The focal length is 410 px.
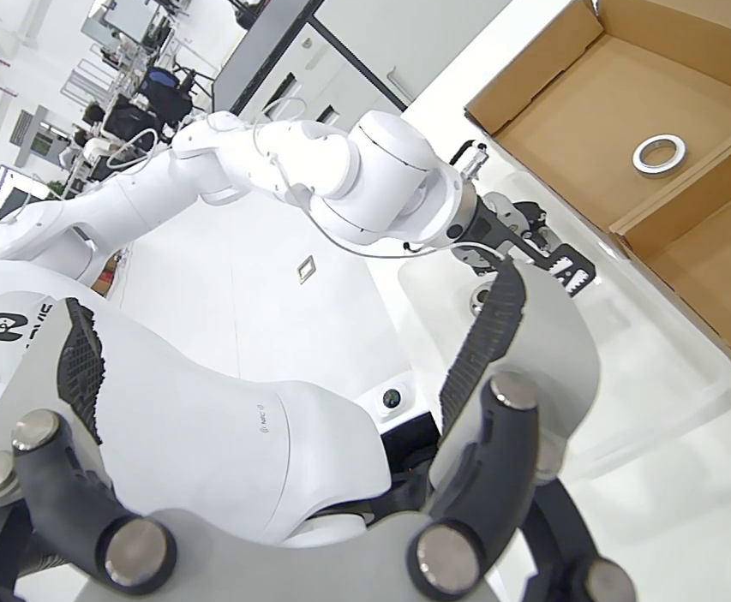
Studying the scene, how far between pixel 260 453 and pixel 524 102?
0.626m

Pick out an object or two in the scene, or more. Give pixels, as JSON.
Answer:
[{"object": "white ring", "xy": [660, 151]}]

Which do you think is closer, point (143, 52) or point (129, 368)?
point (129, 368)

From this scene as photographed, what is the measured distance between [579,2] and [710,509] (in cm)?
61.6

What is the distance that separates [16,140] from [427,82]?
222.99 inches

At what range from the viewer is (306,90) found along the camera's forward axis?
0.898 m

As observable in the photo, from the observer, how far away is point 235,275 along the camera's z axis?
276.3 cm

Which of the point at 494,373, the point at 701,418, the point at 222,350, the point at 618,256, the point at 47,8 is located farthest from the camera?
the point at 47,8

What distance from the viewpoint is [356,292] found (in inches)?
72.71

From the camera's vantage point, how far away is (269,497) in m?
0.482

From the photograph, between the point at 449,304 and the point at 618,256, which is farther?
the point at 449,304

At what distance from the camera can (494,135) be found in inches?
26.21

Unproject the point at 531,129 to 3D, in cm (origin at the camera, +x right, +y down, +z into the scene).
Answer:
(24.1, -25.4, 62.5)

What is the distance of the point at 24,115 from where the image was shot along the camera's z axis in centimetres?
417.7

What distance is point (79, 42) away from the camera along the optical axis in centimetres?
391.6

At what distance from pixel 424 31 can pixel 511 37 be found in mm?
293

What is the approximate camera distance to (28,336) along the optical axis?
1.007 feet

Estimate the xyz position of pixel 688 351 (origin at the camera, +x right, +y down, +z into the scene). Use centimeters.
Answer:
(29.9, 4.7, 41.9)
